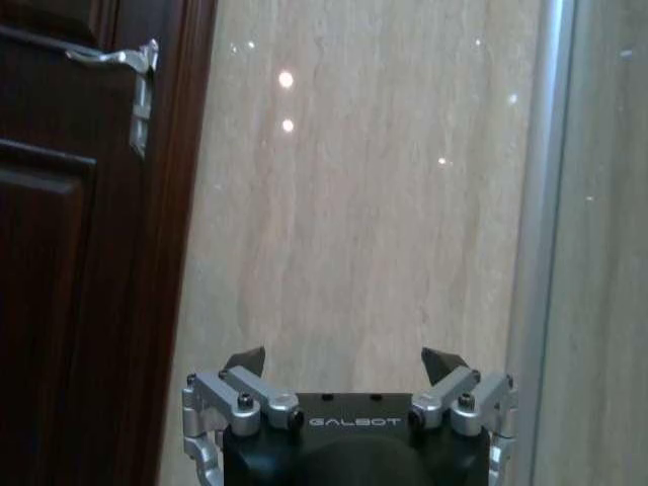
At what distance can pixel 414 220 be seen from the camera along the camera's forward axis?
0.512 meters

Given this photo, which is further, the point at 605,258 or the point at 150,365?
the point at 605,258

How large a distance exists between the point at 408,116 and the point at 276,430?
46.3 cm

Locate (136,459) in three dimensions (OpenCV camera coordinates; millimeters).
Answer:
(-252, 209, 426)

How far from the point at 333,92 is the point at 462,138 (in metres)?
0.214

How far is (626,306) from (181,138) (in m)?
0.746

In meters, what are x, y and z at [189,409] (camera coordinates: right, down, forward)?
(-0.062, 0.055, 0.147)

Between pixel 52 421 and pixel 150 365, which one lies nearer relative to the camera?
pixel 150 365

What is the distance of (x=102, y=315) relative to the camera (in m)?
0.540

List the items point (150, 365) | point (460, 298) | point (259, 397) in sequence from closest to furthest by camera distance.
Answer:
1. point (259, 397)
2. point (150, 365)
3. point (460, 298)

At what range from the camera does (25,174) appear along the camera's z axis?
0.529 meters

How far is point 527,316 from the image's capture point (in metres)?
0.505

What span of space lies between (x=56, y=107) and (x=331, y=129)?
457 mm

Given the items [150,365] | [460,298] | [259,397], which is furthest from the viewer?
[460,298]

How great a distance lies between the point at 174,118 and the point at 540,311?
57.4 cm

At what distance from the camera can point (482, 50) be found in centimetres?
53.4

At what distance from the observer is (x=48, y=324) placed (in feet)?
1.740

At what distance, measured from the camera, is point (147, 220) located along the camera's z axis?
1.454 ft

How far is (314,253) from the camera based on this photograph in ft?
1.603

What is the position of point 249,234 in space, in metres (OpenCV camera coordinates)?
(-0.113, -0.014, 0.476)

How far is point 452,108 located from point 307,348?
1.192 feet

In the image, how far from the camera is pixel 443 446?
0.123m
